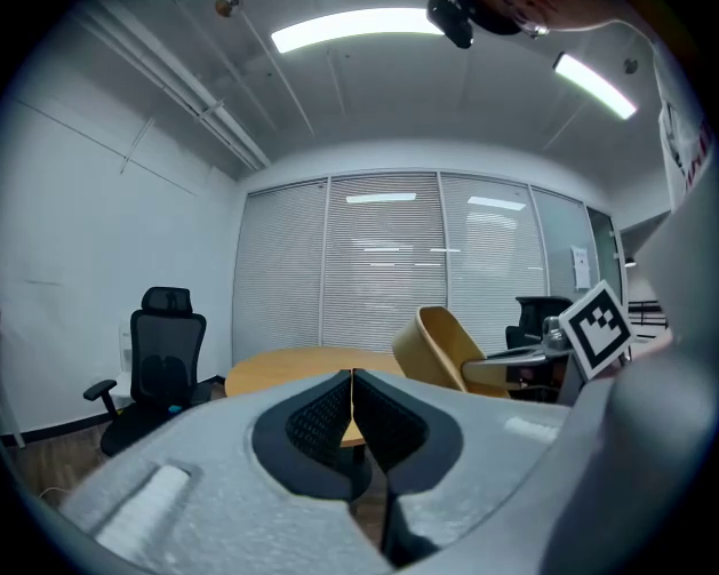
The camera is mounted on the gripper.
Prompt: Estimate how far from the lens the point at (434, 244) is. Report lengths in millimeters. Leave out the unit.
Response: 1407

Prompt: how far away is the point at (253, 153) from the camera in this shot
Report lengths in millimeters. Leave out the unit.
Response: 1556

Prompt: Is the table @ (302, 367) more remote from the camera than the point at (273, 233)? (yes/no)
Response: No.

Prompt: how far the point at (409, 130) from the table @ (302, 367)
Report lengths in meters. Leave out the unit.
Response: 2.471

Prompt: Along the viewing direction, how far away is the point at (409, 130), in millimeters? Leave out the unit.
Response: 1508

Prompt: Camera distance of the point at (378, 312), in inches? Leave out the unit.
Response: 56.7

